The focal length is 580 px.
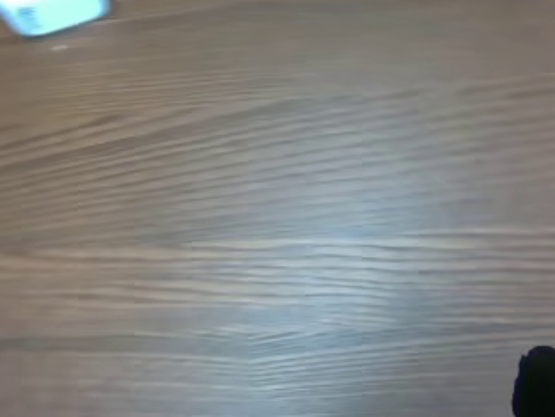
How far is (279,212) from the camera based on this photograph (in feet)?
1.55

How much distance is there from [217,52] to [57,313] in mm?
263

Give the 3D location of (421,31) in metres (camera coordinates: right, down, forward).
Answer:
(0.123, -0.153, 0.490)

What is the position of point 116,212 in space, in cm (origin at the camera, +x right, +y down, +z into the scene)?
(-13.9, 0.3, 48.7)

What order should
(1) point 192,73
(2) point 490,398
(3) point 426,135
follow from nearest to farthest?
(2) point 490,398 < (3) point 426,135 < (1) point 192,73

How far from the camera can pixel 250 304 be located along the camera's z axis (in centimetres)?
46.0

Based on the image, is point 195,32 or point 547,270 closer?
point 547,270

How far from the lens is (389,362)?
1.446 feet

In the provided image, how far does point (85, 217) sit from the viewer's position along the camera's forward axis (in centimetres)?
48.9

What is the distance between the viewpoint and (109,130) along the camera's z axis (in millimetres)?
503

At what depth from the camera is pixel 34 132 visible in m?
0.51

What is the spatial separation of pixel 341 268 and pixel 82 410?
23.3cm

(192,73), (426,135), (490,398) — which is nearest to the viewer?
(490,398)

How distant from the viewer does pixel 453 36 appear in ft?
1.59

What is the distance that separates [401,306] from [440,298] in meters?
0.03

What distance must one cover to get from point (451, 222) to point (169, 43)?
11.41 inches

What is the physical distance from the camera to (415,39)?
489 mm

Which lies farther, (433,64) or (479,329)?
(433,64)

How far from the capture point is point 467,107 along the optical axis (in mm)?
472

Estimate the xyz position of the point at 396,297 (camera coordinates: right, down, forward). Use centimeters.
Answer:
(8.9, 6.6, 44.9)

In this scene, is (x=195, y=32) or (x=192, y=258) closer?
(x=192, y=258)

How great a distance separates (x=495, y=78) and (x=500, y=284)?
16.6 cm

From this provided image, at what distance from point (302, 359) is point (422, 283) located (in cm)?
10.8
